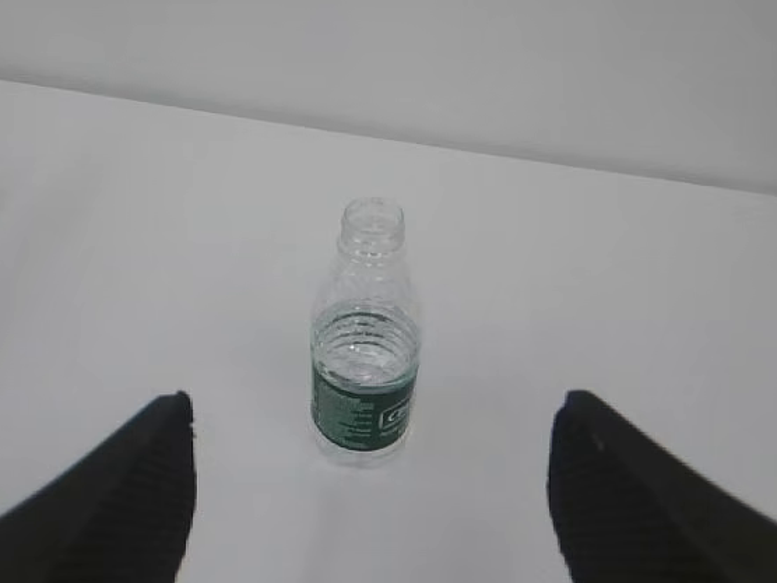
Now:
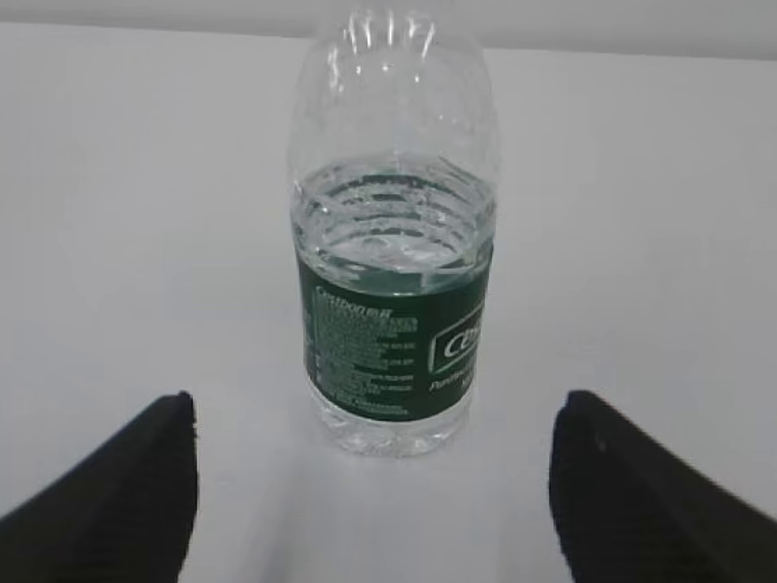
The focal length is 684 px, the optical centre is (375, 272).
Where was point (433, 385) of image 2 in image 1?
[382, 434]
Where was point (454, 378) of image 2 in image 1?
[394, 430]
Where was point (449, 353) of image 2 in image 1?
[390, 419]
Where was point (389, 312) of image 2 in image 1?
[358, 400]
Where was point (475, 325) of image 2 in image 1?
[406, 404]
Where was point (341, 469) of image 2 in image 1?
[328, 472]
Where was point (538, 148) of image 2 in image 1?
[480, 246]
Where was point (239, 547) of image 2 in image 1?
[269, 513]
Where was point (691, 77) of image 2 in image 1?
[603, 188]
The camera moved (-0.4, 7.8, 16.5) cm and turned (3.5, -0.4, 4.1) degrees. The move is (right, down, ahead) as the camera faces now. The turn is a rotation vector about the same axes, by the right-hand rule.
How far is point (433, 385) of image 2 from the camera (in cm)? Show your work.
Match in image 1: (382, 434)
Lens distortion: small
With the camera's turn undone = (382, 434) rotated by (-3.5, 0.4, -4.1) degrees = (400, 478)
Parallax in y = 478 − 385 = 93 px
Pixels from centre = 478 − 272 = 206 px
Depth = (focal length × move down − pixels from centre × move ahead) / parallax = (684 × 7.8 − 206 × 16.5) / 93 = (5335.2 − 3399) / 93 = 1936.2 / 93 = 20.8 cm
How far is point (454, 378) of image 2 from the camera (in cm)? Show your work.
Match in image 1: (394, 430)
Lens distortion: small
With the camera's turn undone = (394, 430) rotated by (-3.5, 0.4, -4.1) degrees = (412, 473)
Parallax in y = 473 − 378 = 95 px
Pixels from centre = 473 − 272 = 201 px
Depth = (focal length × move down − pixels from centre × move ahead) / parallax = (684 × 7.8 − 201 × 16.5) / 95 = (5335.2 − 3316.5) / 95 = 2018.7 / 95 = 21.2 cm
